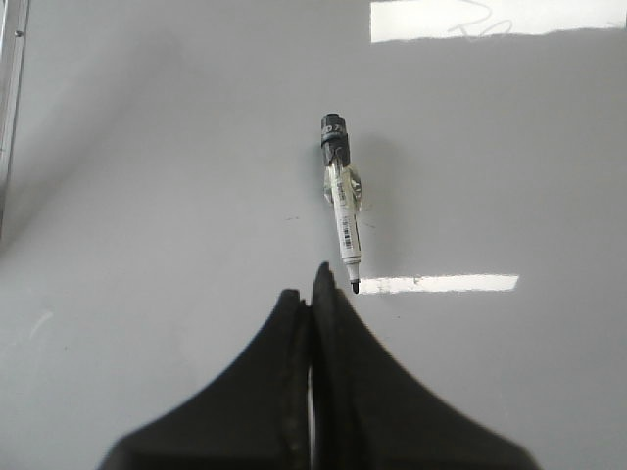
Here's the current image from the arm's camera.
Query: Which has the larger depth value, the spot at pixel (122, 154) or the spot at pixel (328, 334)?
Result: The spot at pixel (122, 154), it's more distant.
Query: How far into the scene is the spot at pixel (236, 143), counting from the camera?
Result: 39.1 cm.
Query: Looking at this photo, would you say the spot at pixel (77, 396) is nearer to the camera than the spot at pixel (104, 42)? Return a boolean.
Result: True
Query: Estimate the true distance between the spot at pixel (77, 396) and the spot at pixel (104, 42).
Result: The distance is about 28.8 cm.
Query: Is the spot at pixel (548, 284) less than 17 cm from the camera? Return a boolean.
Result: False
